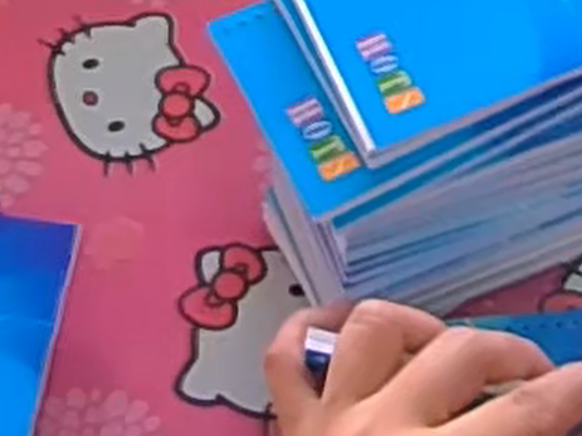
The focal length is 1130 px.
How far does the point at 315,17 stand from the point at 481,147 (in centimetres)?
7.1

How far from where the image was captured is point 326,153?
0.37m

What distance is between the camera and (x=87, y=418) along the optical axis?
0.50 meters

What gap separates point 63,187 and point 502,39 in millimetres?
249

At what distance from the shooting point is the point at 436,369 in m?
0.33

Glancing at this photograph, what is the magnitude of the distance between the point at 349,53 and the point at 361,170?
40 mm

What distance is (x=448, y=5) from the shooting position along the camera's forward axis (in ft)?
1.25

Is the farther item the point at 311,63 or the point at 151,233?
the point at 151,233

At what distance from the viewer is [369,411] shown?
322 mm

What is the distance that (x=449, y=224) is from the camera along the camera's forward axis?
0.41 meters

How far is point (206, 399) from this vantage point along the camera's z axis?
19.82 inches

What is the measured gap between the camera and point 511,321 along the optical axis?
16.85 inches

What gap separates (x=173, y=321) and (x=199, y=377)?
0.03 m

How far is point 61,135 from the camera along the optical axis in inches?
21.94

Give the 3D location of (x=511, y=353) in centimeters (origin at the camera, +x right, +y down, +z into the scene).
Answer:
(6.6, 4.1, 33.9)

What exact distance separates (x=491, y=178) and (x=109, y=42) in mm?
252

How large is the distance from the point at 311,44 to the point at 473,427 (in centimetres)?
14.3

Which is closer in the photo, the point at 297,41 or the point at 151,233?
the point at 297,41

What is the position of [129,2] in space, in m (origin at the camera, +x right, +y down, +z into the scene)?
(-0.083, -0.111, 0.582)

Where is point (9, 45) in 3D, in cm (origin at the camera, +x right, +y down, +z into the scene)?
(-14.2, -8.7, 57.5)
